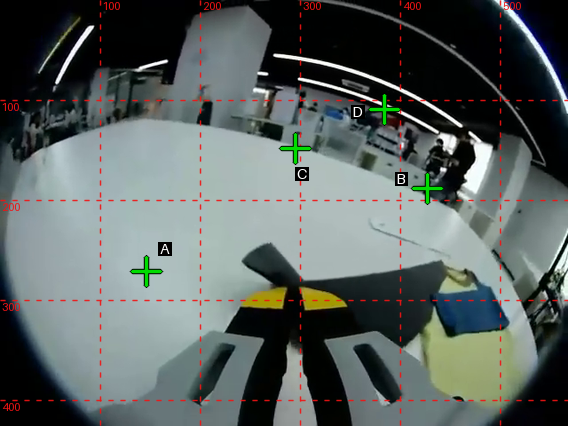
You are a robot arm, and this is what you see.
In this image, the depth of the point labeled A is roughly 16.0cm.
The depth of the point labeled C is 90.5cm.
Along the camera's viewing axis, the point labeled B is 203.6cm out.
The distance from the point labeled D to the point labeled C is 598.6cm.
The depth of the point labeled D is 510.1cm.
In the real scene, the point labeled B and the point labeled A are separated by 273.8cm, point to point.
